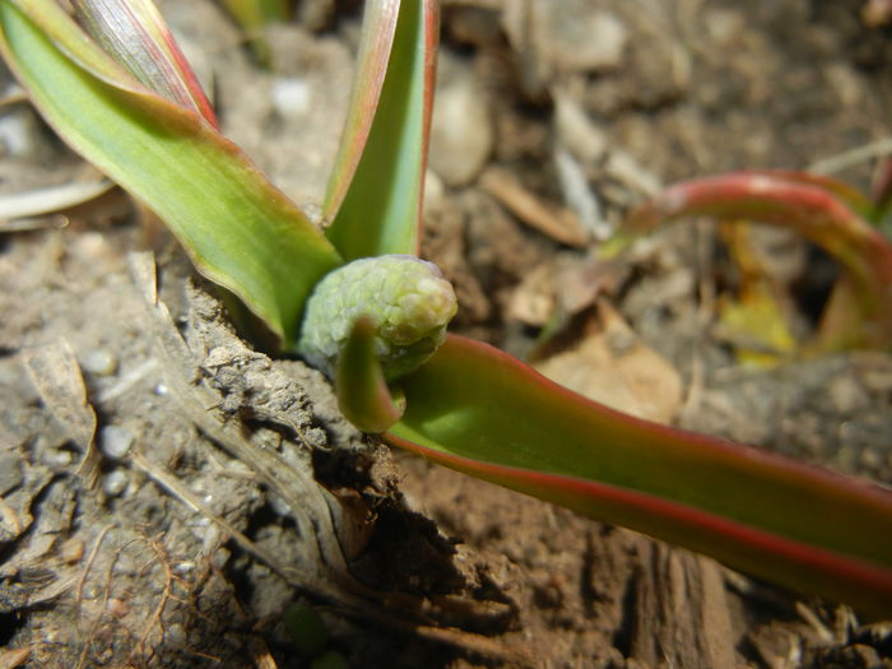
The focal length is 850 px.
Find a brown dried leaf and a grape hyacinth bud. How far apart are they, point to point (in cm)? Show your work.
Brown dried leaf: at (65, 399), depth ≈ 9.2 cm
Grape hyacinth bud: at (388, 307), depth ≈ 7.8 cm
Gap in the image plane ≈ 3.7 cm
Depth gap = 9.2 − 7.8 = 1.4 cm
Distance = √(gap in the image plane² + depth gap²) = √(3.7² + 1.4²) = 4.0 cm
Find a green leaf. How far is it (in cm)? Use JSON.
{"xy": [365, 382], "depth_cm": 7.2}
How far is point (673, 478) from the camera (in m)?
0.08
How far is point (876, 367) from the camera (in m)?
0.12
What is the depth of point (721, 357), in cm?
13.1
